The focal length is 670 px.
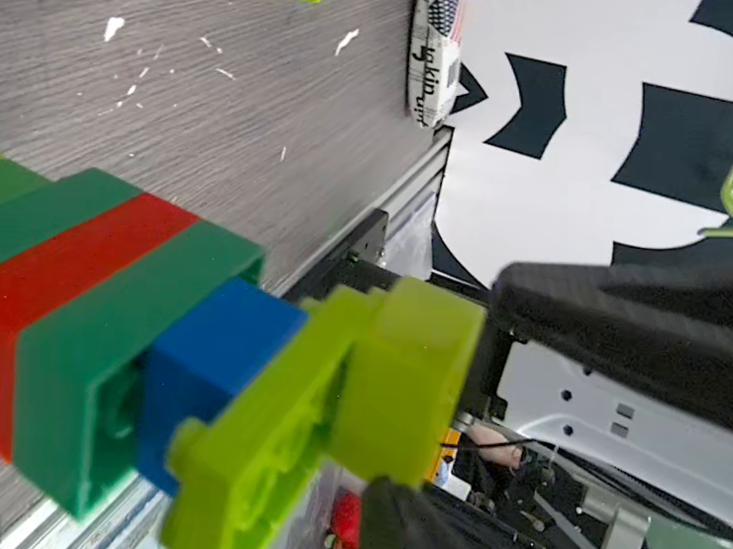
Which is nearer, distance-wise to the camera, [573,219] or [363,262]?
[363,262]

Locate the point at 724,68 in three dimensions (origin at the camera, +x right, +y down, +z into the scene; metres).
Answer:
(0.307, -0.181, 0.699)

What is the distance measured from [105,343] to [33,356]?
1.3 centimetres

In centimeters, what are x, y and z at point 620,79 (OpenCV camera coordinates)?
(23.5, -18.4, 72.8)

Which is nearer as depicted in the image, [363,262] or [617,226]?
[363,262]

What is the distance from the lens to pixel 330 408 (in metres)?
0.14

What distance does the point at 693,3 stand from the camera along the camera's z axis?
0.68m

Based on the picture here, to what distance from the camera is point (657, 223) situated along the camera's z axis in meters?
0.78

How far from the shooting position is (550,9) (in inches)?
28.29

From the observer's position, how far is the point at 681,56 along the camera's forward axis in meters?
0.71

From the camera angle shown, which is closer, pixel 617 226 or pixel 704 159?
pixel 704 159

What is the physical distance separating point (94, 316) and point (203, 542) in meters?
0.04

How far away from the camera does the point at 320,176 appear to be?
0.47 metres

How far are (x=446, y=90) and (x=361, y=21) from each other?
15.0 cm

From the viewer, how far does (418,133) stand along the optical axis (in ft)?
2.21

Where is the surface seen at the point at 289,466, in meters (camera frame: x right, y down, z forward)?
(-0.015, 0.032, 0.129)

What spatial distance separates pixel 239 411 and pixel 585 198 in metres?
0.72

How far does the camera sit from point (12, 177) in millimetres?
151

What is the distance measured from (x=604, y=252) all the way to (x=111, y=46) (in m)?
0.67

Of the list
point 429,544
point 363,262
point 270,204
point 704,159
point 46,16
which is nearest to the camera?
point 429,544

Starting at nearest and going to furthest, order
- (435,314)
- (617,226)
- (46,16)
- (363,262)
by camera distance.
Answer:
(435,314)
(46,16)
(363,262)
(617,226)

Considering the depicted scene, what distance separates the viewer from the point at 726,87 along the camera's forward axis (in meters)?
0.71

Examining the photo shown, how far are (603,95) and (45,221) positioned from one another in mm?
687
